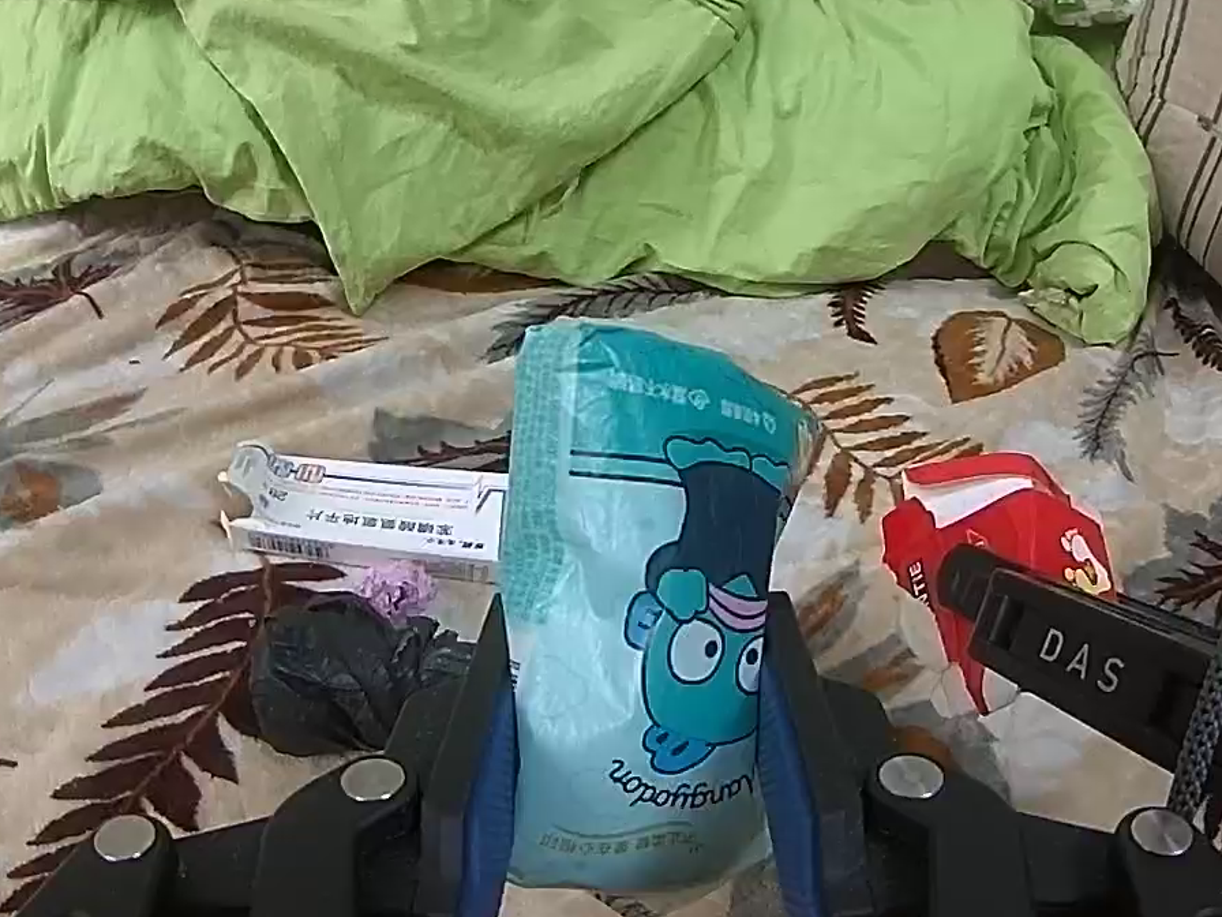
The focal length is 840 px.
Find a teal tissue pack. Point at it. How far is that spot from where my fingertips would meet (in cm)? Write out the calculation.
Where the fingertips would meet: pixel (641, 620), depth ≈ 13.1 cm
Teal tissue pack: pixel (656, 460), depth ≈ 9.9 cm
Forward = object depth - fingertip depth = 9.9 - 13.1 = -3.2 cm
Right of the fingertips ≈ 0.2 cm
Down from the fingertips ≈ -2.8 cm
Distance = √(forward² + right² + down²) = √((-3.2)² + 0.2² + (-2.8)²) = 4.3 cm
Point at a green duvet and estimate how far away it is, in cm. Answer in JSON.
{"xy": [565, 36], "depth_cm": 51.9}
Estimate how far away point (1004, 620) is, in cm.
15.0
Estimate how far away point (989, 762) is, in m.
0.26
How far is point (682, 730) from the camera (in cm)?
9.4
